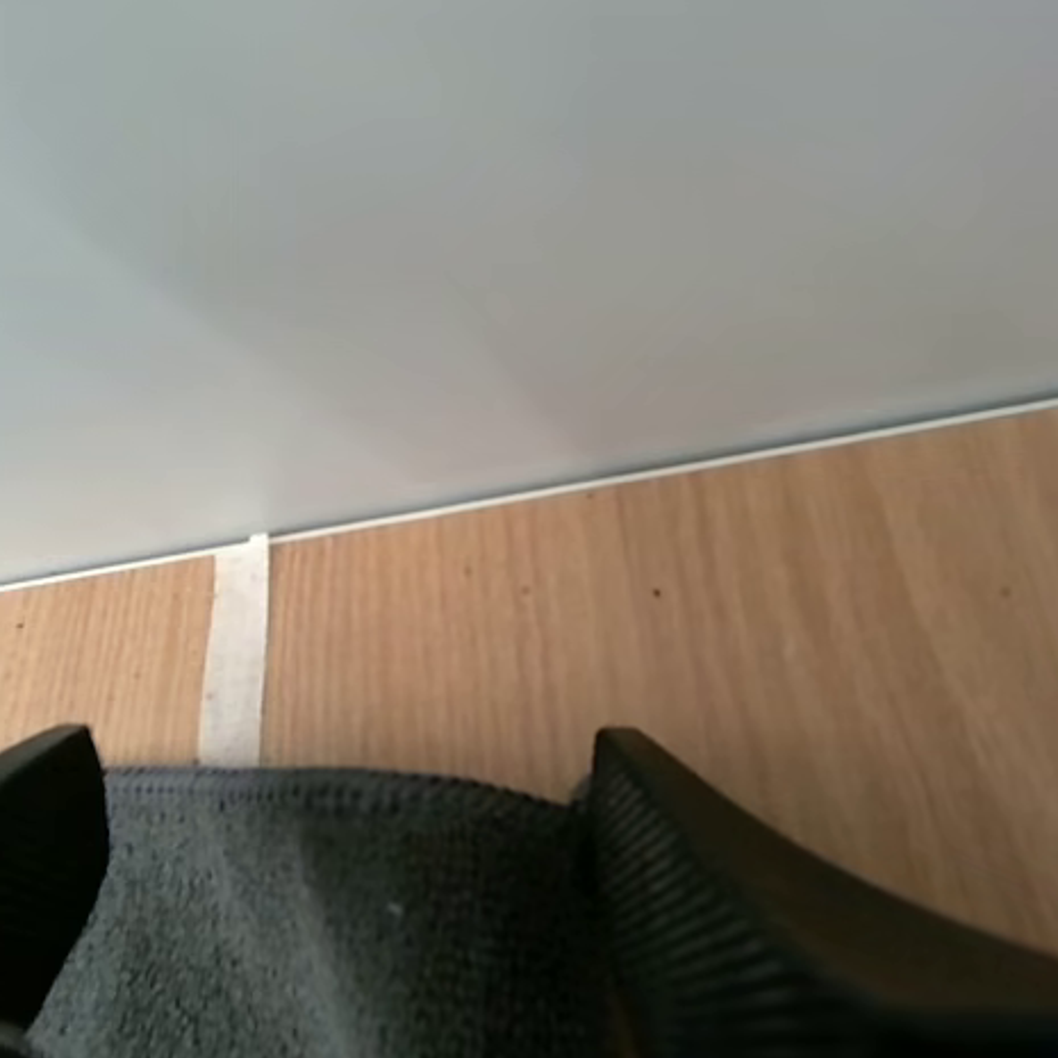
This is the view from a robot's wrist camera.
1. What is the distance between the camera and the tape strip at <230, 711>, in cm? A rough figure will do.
Roughly 14 cm.
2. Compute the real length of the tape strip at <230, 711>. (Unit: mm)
Roughly 37 mm.
